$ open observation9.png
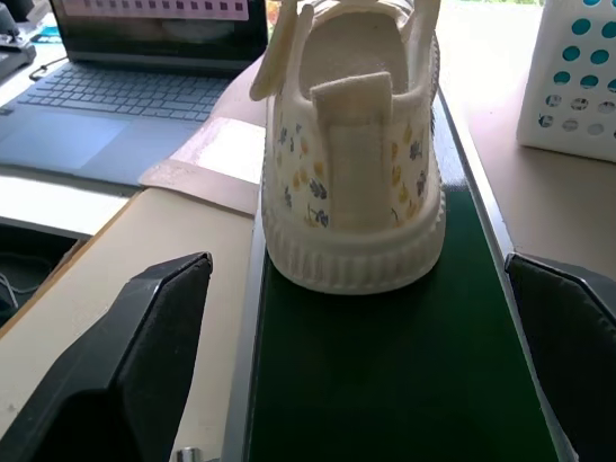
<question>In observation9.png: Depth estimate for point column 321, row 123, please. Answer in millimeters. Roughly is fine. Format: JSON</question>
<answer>{"result_mm": 102}</answer>
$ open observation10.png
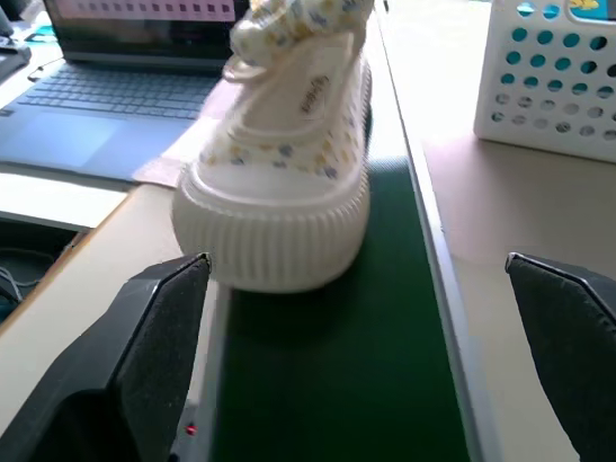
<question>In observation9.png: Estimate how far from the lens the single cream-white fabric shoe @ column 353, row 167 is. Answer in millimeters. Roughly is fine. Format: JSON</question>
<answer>{"result_mm": 107}</answer>
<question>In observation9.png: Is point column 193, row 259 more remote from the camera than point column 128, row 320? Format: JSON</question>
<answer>{"result": true}</answer>
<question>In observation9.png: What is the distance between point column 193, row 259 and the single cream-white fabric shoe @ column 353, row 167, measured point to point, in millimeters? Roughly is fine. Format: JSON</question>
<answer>{"result_mm": 43}</answer>
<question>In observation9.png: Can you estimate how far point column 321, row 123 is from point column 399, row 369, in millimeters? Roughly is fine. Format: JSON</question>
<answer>{"result_mm": 62}</answer>
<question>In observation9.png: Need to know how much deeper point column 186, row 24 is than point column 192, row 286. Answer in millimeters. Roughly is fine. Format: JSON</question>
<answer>{"result_mm": 438}</answer>
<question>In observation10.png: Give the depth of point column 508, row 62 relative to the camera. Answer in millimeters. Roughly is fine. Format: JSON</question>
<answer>{"result_mm": 271}</answer>
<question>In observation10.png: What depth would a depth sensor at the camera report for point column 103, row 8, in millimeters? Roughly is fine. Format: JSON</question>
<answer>{"result_mm": 575}</answer>
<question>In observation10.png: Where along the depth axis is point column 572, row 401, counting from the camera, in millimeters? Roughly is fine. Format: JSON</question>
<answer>{"result_mm": 74}</answer>
